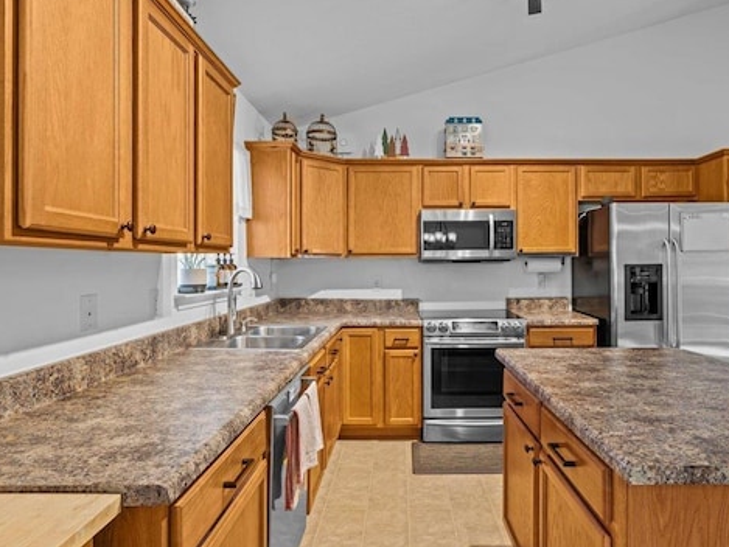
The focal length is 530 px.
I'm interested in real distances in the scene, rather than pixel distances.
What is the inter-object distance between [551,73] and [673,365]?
10.7ft

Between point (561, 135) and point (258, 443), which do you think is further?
point (561, 135)

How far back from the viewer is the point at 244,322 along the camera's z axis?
3.31 metres

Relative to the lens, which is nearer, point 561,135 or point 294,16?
point 294,16

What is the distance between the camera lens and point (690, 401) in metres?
1.42

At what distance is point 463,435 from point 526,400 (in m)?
2.03

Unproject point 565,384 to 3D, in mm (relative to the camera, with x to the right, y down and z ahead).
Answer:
(638, 352, 1638)

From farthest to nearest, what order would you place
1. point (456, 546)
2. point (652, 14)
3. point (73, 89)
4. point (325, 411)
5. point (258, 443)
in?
point (652, 14) > point (325, 411) > point (456, 546) > point (258, 443) > point (73, 89)

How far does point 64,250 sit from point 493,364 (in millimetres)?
2868

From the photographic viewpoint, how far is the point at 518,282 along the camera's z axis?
4.45 meters

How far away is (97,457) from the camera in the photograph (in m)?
1.14

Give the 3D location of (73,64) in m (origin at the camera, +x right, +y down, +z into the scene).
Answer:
(-0.64, -0.47, 1.22)

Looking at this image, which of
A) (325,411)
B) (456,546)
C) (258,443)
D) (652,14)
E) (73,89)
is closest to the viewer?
(73,89)

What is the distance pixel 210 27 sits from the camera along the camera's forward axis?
2.60 metres

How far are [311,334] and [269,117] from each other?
1.91 metres

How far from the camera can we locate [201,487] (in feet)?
3.88

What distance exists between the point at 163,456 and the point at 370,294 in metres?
3.46

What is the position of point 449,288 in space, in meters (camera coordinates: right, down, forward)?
(0.75, 0.13, 4.52)

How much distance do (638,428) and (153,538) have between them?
1.06 m

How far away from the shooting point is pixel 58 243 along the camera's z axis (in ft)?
3.98

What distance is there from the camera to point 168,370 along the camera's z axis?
2.04 m

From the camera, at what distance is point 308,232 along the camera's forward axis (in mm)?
3954

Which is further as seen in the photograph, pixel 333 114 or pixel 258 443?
pixel 333 114
